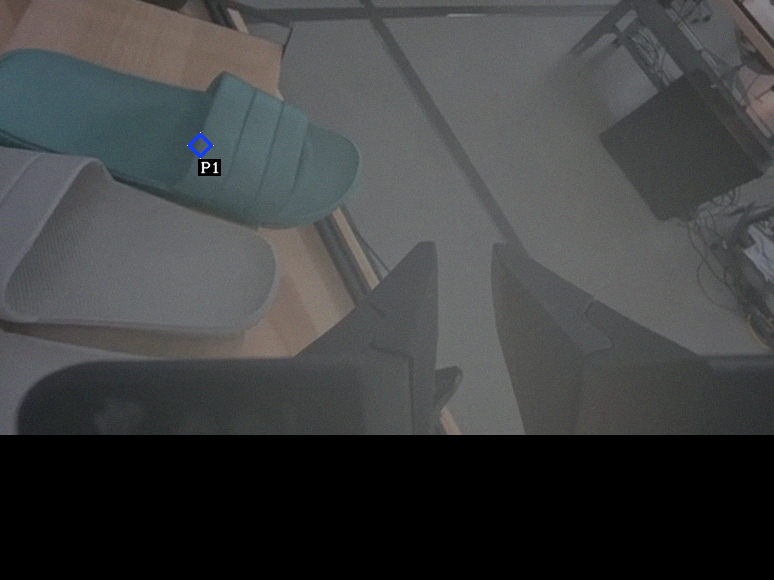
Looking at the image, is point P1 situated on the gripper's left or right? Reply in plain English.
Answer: With the gripper as reference, point P1 sits to the left.
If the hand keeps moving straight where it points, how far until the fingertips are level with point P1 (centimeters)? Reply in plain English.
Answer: Along the gripper's pointing direction, point P1 lies ahead of the fingertips by 20.0 cm.
